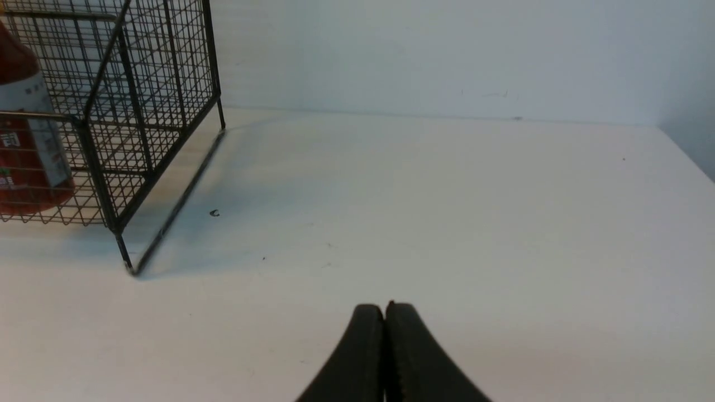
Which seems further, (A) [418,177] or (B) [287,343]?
(A) [418,177]

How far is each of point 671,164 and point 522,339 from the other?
1.008ft

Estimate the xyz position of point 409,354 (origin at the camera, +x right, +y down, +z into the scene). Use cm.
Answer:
(0.7, 2.6, 9.0)

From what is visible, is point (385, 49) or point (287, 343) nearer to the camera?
point (287, 343)

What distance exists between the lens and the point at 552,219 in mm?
427

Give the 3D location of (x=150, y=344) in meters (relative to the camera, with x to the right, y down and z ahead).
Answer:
(-0.133, 0.082, 0.310)

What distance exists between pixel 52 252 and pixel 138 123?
11.8 cm

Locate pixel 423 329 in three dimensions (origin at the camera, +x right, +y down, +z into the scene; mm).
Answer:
(11, 24, 101)

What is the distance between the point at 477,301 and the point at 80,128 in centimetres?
26.7

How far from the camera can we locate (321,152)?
0.515 meters

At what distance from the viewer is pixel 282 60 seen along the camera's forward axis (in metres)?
0.556

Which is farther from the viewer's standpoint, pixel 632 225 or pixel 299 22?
pixel 299 22

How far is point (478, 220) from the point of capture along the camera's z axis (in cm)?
42.3

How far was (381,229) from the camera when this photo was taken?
1.349ft

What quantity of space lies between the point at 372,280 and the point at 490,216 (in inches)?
5.09

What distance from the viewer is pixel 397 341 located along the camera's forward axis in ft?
0.310

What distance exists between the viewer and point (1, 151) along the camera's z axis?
322 millimetres

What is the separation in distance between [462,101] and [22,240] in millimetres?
437

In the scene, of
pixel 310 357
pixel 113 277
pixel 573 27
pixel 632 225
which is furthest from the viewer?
pixel 573 27

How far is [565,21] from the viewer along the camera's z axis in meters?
0.510

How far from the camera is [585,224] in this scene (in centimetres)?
42.2

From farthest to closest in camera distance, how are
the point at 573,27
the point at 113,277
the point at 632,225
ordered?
1. the point at 573,27
2. the point at 632,225
3. the point at 113,277

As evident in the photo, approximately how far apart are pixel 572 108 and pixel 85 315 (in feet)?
1.667
